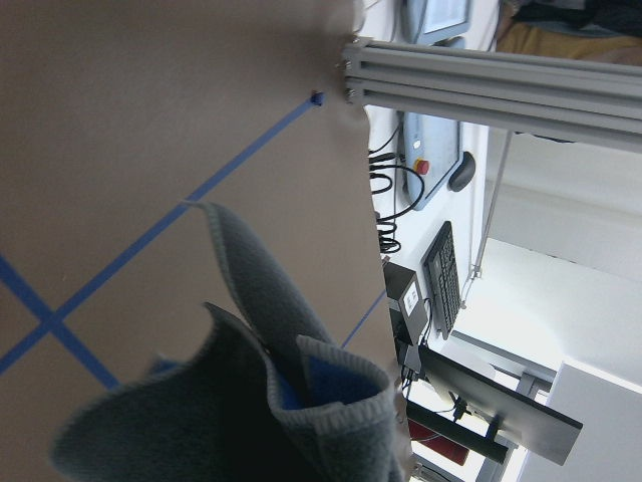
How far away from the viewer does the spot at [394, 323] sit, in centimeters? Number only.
105.9
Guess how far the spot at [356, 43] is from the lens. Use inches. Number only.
20.2
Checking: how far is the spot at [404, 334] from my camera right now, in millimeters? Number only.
1101
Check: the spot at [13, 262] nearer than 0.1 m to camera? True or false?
False.
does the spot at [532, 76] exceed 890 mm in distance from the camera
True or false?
False.
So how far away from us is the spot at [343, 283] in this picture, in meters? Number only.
0.701
